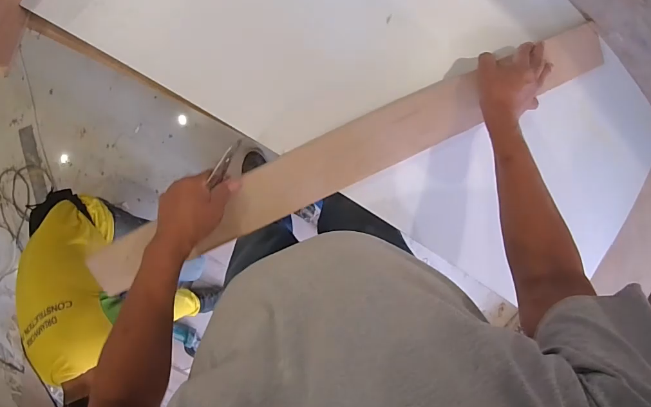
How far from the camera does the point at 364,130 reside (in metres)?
0.56

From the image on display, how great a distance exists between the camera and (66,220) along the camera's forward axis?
0.93 meters

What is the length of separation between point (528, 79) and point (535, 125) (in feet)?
0.46

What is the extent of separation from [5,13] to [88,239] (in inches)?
26.42

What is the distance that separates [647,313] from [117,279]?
686 mm

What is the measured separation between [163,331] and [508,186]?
0.44 m

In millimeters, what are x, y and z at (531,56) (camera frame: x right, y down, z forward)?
(305, -210, 493)

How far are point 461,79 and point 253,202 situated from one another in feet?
1.20

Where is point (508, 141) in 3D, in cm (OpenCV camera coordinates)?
(23.2, -7.6, 45.7)

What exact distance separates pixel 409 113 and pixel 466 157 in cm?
11.7

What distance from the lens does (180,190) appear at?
1.541 feet

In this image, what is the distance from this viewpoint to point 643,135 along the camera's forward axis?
1.901ft

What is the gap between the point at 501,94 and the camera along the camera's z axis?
0.47m

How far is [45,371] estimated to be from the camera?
734 millimetres

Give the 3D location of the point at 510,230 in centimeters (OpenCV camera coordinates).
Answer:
(22.2, 3.2, 43.8)

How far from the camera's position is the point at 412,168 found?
0.58m

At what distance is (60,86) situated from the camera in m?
1.16

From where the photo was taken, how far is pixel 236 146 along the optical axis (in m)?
0.51
